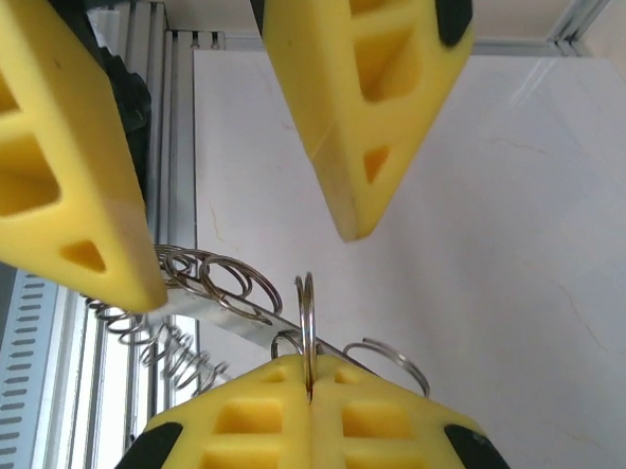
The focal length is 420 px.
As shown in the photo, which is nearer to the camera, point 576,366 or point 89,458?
point 89,458

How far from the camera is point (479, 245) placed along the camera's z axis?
494mm

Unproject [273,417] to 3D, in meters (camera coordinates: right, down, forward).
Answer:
(-0.007, 0.032, 0.072)

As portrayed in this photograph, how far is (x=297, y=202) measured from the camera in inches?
19.16

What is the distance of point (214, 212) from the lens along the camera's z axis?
1.524 feet

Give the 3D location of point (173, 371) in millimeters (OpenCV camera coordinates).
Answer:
(-126, 123, 375)

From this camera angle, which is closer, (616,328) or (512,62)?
(616,328)

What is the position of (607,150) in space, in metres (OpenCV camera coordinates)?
(0.429, -0.122, 0.606)

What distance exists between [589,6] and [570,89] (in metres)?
0.197

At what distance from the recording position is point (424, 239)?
487mm

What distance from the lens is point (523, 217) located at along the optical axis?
52.4cm

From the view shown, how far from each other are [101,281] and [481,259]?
480 millimetres

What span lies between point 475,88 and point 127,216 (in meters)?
0.663

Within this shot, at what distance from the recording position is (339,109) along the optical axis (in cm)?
6.5

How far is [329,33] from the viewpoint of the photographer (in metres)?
0.061

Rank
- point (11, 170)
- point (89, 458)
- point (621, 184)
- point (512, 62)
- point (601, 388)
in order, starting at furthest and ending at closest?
point (512, 62) > point (621, 184) > point (601, 388) > point (89, 458) > point (11, 170)

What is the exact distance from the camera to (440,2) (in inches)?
2.47

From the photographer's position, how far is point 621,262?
512 millimetres

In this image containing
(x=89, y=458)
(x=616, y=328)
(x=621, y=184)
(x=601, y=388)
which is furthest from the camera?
(x=621, y=184)

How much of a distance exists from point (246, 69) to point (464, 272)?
39.9cm

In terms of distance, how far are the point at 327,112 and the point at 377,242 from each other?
413 mm

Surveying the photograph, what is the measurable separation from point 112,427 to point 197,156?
299mm

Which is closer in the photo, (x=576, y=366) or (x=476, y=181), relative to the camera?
(x=576, y=366)
